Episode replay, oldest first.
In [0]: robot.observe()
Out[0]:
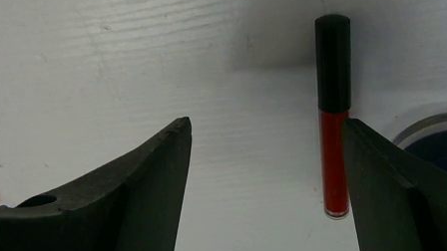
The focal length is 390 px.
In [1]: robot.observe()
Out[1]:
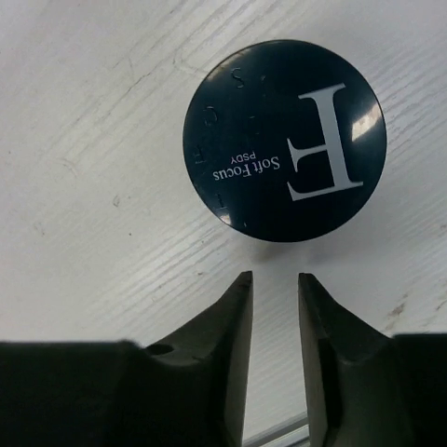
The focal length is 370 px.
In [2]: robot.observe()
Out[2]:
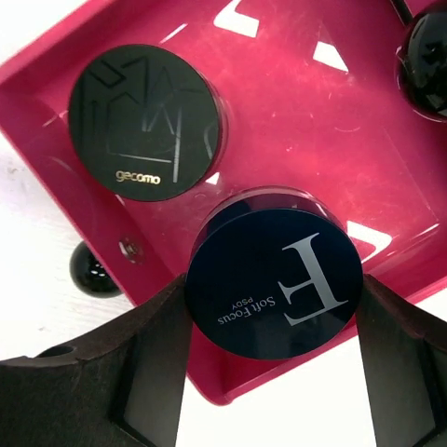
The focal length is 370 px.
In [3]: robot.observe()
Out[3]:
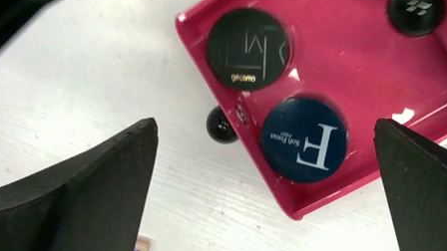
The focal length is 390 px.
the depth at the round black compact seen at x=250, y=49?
283 mm
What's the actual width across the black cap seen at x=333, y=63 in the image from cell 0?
13 mm
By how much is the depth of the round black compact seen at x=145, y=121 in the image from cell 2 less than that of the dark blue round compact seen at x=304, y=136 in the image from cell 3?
134 mm
